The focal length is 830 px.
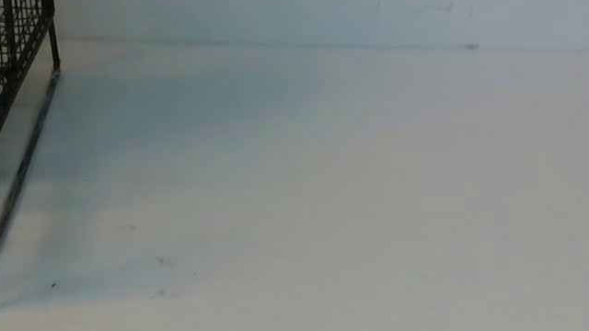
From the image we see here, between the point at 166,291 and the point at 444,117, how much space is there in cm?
23.0

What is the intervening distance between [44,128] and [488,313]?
0.904 ft

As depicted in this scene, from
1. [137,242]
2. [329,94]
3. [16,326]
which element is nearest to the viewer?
[16,326]

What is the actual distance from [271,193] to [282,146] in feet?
0.154

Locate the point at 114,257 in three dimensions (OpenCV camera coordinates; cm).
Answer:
(-8.7, 4.5, 39.6)

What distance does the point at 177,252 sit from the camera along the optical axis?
402mm

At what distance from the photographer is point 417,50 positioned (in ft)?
1.989

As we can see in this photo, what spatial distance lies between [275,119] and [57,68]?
0.154 meters

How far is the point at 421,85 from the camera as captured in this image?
0.560m

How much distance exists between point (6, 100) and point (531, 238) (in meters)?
0.283

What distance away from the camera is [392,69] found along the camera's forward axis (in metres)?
0.579

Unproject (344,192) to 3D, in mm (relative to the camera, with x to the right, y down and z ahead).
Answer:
(27, 15, 454)

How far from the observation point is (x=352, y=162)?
1.572ft

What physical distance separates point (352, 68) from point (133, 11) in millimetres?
159

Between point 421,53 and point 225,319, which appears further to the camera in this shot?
point 421,53

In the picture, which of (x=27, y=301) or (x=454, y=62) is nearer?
(x=27, y=301)

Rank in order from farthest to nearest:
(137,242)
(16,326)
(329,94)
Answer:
(329,94)
(137,242)
(16,326)

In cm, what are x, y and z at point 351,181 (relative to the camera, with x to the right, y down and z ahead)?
(3.1, 0.9, 46.3)

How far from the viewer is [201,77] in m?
0.554

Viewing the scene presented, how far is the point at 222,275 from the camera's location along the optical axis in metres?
0.391

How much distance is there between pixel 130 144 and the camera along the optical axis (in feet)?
1.576

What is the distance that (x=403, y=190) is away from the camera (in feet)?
1.505

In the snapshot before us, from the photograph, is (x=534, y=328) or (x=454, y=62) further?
(x=454, y=62)
